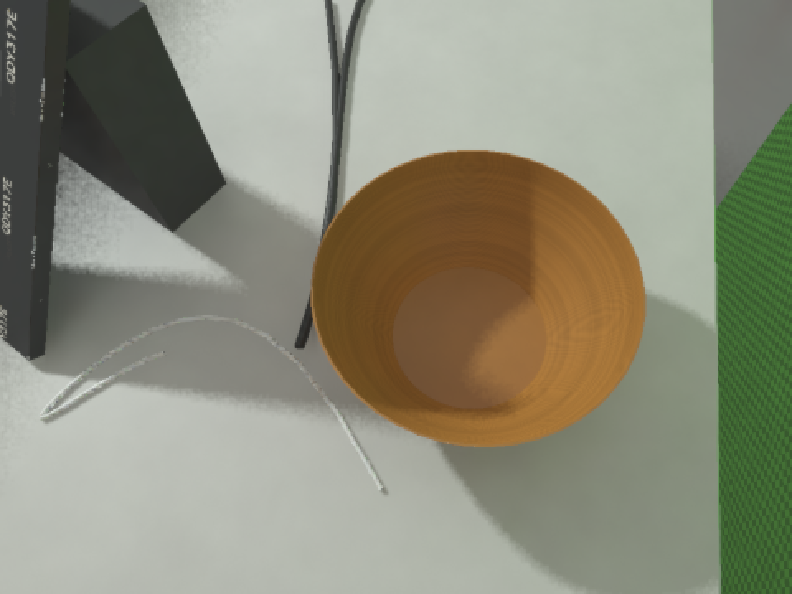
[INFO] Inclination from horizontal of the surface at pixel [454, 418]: 55 deg
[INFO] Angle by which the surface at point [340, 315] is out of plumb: 28 deg
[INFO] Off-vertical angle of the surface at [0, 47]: 36 deg
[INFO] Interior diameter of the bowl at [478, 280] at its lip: 7.4 inches
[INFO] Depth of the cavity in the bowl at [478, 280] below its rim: 3.0 inches
